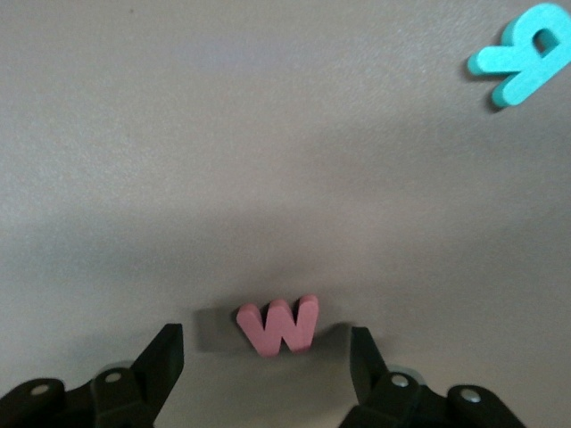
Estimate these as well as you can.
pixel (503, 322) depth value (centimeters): 15.5
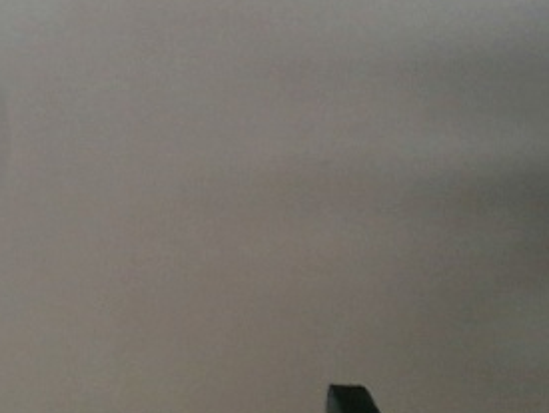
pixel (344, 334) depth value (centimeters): 67.4
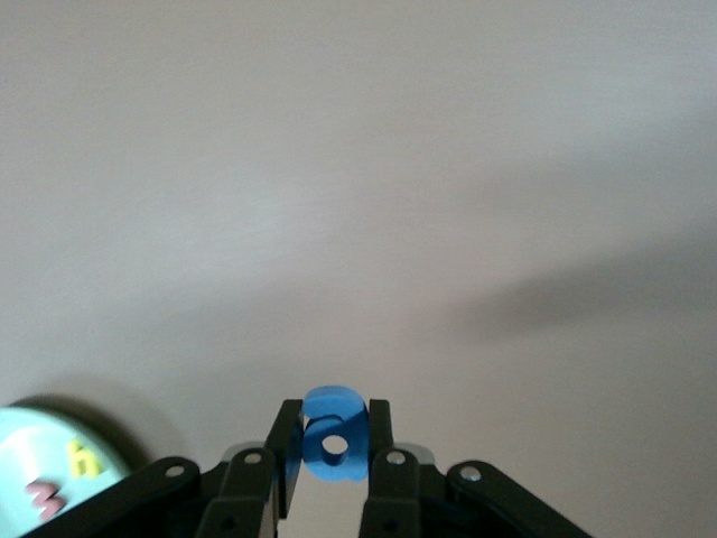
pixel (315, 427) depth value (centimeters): 14.2
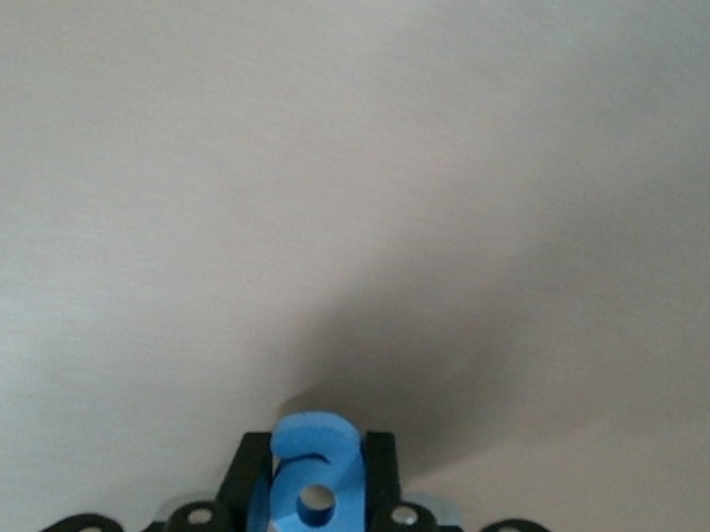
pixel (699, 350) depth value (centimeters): 15.9
